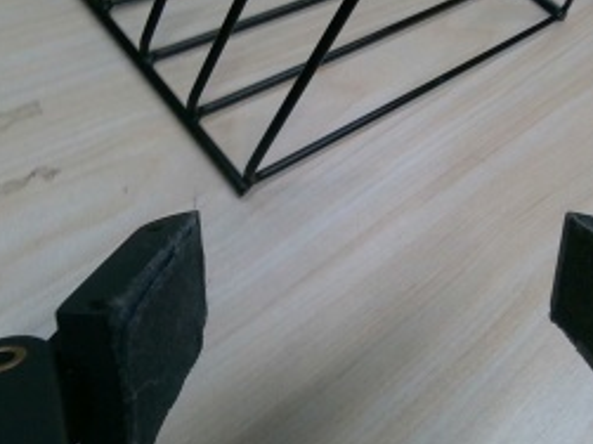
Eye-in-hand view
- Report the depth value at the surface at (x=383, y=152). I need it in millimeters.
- 188 millimeters
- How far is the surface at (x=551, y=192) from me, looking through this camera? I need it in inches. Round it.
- 7 inches
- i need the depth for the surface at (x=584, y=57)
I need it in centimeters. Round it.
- 23 centimeters
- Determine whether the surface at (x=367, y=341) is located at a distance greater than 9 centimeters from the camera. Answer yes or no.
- yes
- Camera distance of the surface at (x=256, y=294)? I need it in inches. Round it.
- 6 inches
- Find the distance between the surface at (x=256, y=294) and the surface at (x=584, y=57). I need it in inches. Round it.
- 8 inches
